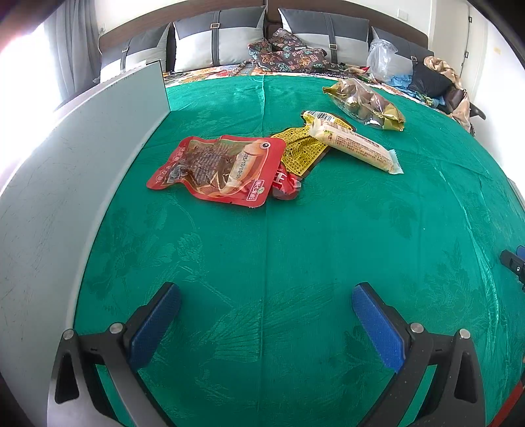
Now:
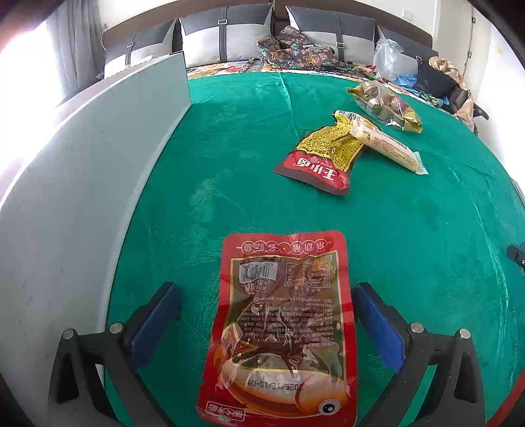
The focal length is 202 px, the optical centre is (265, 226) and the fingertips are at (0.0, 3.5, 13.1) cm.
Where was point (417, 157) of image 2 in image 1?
[391, 156]
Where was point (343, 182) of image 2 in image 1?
[292, 186]
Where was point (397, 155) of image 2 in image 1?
[365, 154]
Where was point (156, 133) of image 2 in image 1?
[129, 143]
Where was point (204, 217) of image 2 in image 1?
[157, 224]
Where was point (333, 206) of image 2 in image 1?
[281, 212]
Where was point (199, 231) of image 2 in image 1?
[151, 237]
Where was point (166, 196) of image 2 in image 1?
[131, 204]
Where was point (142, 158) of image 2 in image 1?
[113, 168]
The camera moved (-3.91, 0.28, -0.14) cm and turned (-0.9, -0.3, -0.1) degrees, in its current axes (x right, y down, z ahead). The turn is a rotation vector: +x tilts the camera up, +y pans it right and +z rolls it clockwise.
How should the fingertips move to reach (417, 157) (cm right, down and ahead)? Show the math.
Match in image 1: (391, 156)
Lens distortion: too large to triangulate
Depth by eye ≈ 18.2 cm
Right of the camera ≈ 18.3 cm
Down from the camera ≈ -8.3 cm
From the fingertips = (right, down, depth) − fingertips = (18.3, -8.3, 18.2) − (0.0, 3.5, 13.1) = (18.3, -11.8, 5.1) cm
Between the fingers? no
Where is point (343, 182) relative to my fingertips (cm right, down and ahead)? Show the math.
Match in image 1: (292, 186)
Lens distortion: too large to triangulate
Depth by eye ≈ 15.3 cm
Right of the camera ≈ 6.3 cm
Down from the camera ≈ -3.6 cm
From the fingertips = (right, down, depth) − fingertips = (6.3, -3.6, 15.3) − (0.0, 3.5, 13.1) = (6.3, -7.1, 2.2) cm
Between the fingers? no
